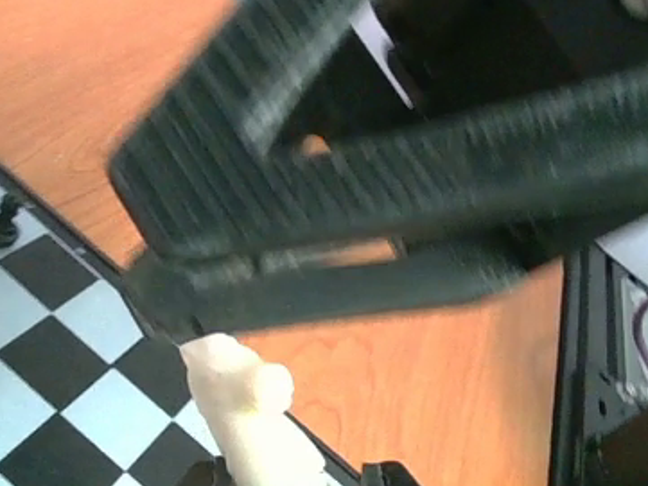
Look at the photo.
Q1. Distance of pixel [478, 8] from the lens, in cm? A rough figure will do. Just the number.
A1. 13

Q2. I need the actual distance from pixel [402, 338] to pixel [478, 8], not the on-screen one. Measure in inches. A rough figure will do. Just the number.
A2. 13

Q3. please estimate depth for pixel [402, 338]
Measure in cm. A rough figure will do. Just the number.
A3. 43

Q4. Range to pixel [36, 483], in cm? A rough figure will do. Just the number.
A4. 23

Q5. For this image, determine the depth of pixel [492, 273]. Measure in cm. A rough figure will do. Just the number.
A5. 14

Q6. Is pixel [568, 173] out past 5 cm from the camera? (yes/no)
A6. yes

